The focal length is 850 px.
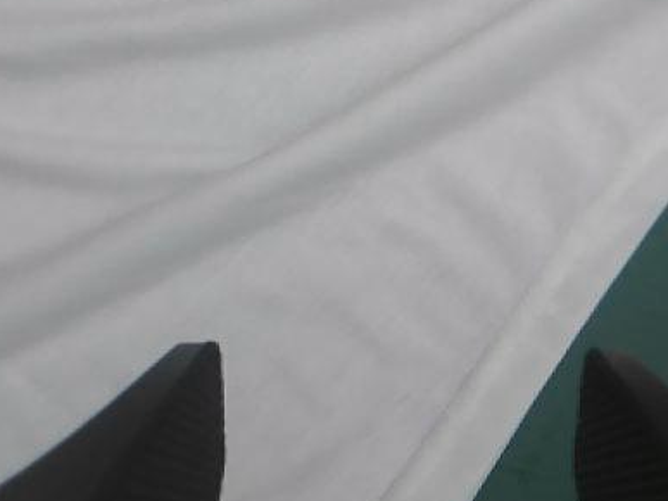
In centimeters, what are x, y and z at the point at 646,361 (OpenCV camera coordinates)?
(10.5, 3.7, 28.5)

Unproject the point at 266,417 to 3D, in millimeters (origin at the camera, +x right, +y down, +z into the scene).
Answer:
(-22, 55, 292)

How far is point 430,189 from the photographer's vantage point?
0.289 metres

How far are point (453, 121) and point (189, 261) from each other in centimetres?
10.2

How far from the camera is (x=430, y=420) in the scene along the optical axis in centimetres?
28.9

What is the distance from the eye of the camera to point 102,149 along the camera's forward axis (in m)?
0.294

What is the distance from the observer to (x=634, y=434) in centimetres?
9.7

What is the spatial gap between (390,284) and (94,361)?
0.335 ft

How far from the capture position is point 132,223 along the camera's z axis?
295 mm

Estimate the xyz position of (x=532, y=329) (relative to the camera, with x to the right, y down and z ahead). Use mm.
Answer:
(67, 26, 287)

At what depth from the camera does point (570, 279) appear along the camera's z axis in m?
0.286

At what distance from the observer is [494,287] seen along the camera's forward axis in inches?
11.31

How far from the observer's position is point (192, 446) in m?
0.109

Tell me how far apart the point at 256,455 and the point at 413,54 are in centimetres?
14.5

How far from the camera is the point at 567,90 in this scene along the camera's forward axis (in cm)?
28.6

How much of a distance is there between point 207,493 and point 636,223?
21.0 cm

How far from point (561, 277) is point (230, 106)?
12.7cm
